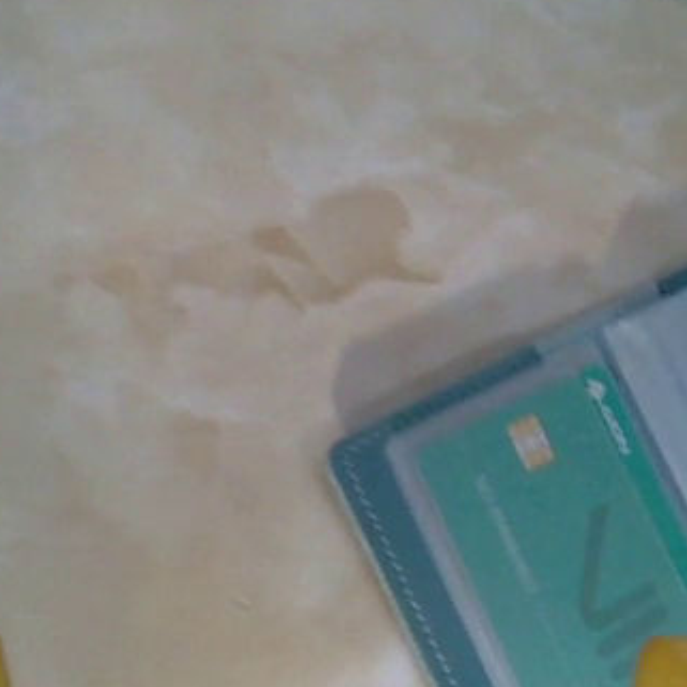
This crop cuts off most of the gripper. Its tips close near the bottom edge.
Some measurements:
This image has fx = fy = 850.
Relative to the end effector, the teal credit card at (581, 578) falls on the right.
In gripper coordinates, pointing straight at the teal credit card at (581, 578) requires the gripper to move down.
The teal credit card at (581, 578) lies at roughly 185 millimetres from the camera.
